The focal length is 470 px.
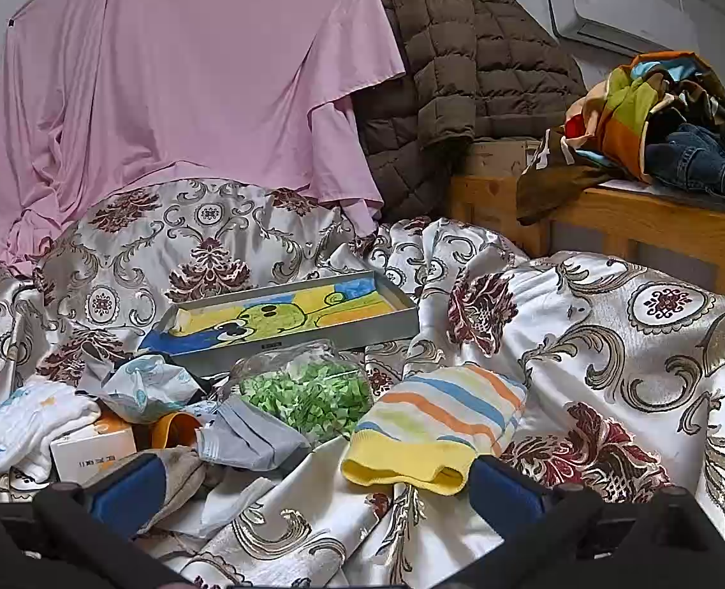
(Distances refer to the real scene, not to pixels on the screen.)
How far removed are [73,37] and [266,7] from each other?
592mm

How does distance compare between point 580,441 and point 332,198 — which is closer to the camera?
point 580,441

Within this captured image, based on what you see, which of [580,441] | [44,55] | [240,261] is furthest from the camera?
[44,55]

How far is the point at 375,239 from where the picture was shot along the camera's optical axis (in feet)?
3.33

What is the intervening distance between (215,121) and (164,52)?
0.28 meters

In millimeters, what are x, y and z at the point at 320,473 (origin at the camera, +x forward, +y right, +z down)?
(341, -31, 135)

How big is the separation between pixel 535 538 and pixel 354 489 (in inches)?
11.33

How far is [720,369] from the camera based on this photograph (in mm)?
264

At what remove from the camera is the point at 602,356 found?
39.2 cm

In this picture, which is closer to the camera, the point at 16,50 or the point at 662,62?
the point at 662,62

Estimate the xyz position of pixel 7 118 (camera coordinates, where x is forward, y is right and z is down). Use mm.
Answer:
(1056, -1036, -571)

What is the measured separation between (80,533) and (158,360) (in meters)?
0.38

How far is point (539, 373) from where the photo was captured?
420 mm

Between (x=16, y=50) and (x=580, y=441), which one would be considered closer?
(x=580, y=441)

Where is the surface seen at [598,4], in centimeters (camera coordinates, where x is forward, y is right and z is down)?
(137.6, 90.4, -110.7)

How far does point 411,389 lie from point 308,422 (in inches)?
3.59

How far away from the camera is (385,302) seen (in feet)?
2.42

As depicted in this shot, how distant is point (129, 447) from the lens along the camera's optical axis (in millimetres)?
357

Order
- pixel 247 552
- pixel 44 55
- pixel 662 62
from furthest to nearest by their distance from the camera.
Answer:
pixel 44 55 → pixel 662 62 → pixel 247 552

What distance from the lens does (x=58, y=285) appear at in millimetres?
763

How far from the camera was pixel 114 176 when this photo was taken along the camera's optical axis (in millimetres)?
1201

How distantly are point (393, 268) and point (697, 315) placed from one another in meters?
0.54

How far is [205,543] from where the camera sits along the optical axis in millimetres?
274
